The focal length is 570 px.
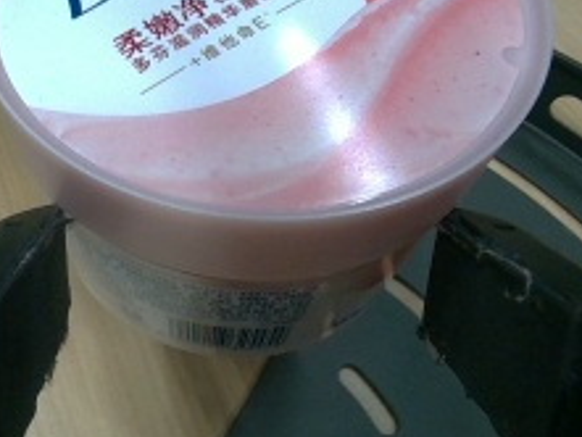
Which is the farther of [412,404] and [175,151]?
[412,404]

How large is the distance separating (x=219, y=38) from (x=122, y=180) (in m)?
0.03

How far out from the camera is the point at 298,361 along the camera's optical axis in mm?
203

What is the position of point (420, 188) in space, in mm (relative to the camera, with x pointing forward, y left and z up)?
(73, -15, 4)

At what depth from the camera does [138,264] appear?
0.274 feet

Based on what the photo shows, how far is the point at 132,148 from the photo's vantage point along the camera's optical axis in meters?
0.07

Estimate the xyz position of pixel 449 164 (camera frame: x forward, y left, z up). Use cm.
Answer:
(7.5, -1.9, 0.7)

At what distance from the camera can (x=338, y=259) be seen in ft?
0.26

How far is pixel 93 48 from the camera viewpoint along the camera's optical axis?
0.246 ft

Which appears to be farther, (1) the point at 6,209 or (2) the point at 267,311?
(1) the point at 6,209

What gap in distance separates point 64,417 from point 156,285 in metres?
0.12

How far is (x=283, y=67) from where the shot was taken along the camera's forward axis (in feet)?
0.26

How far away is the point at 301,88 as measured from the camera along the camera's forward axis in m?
0.08

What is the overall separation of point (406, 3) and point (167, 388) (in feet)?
0.48

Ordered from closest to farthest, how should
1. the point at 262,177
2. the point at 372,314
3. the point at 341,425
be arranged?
the point at 262,177, the point at 341,425, the point at 372,314

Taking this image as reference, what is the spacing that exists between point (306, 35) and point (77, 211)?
4.1cm

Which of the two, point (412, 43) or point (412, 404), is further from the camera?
point (412, 404)

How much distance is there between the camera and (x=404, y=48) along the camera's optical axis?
8.2 centimetres

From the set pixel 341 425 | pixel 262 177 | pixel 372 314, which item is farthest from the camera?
pixel 372 314

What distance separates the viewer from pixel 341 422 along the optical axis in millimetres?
196

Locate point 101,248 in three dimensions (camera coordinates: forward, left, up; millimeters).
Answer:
(87, 30, -5)

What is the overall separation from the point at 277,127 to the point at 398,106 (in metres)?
0.02
